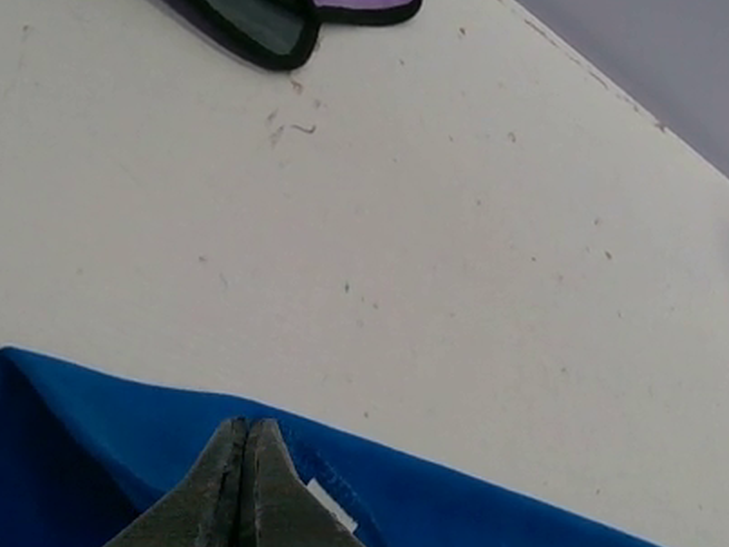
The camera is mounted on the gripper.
### How much further from the camera does the point at <532, 321> appear to be than the point at <293, 236>? Answer in a sentence.
The difference in camera distance, the point at <532, 321> minus the point at <293, 236>, is 3.5 inches.

### Identify whichever of the point at <277, 241> and the point at <605, 98> lies farther from the camera. Answer in a sentence.
In this photo, of the point at <277, 241> and the point at <605, 98>, the more distant one is the point at <605, 98>.

### What's the range from the camera to the point at <431, 67>? Answer in a sentence.
The camera sees the point at <431, 67> at a depth of 18.8 inches.

### Please report the distance between the lens and the point at <28, 437>. Answer in a sentence.
The range from the camera to the point at <28, 437> is 8.7 inches.

### Guess how far the point at <518, 384> is from the lens. Answer in a sentence.
The camera sees the point at <518, 384> at a depth of 15.6 inches.

